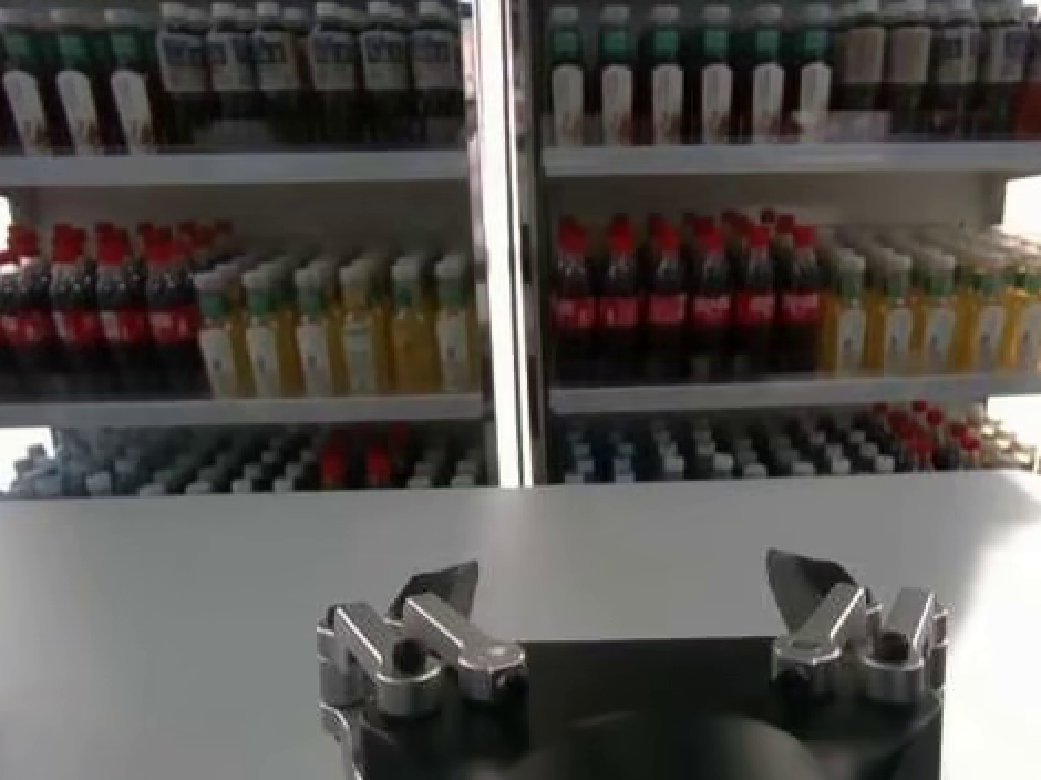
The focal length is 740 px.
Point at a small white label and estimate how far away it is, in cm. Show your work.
Position in the image: (616, 80)
Endpoints: (616, 67), (616, 142)
Span in the image = 142 − 67 = 75 px
Actual span ≈ 10.4 cm
Depth = focal length × actual span / span in the image = 740 × 10.4 / 75 = 102.6 cm
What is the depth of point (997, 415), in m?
1.498
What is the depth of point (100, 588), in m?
0.480
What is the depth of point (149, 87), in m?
1.042
